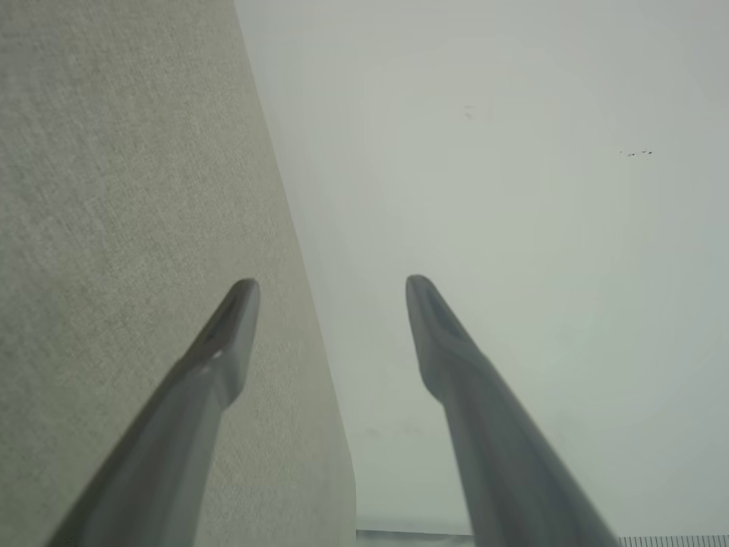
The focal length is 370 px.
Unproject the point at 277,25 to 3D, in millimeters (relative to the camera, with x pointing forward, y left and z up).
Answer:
(512, 125, 359)

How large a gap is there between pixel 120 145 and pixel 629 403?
1056 millimetres

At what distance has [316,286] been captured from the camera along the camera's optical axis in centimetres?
73.8

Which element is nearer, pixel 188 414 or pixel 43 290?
pixel 188 414

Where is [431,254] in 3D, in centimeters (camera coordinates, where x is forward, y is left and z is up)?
(68.9, -12.3, 3.6)

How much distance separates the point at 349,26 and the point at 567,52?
12.25 inches

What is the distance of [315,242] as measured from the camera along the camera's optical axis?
690 mm

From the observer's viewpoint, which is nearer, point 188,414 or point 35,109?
point 188,414

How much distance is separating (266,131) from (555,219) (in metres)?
0.516

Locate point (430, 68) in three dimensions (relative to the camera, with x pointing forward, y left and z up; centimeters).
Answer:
(53.3, -9.7, 30.0)

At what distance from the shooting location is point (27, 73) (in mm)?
123

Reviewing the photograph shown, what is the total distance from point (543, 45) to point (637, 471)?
3.482 feet

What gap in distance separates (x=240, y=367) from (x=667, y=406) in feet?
3.576

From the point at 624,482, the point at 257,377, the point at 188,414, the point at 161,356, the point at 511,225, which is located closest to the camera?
the point at 188,414

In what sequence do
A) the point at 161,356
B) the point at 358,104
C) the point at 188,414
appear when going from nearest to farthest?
the point at 188,414, the point at 161,356, the point at 358,104

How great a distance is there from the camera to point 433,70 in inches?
21.02

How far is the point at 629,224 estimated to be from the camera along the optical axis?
25.25 inches

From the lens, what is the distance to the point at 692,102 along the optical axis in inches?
21.19

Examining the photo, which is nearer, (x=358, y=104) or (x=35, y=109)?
(x=35, y=109)

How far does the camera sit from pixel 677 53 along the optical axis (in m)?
0.506

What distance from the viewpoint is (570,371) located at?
81.7 cm

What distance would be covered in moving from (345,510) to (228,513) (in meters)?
0.360

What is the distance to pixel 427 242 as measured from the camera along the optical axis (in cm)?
67.8
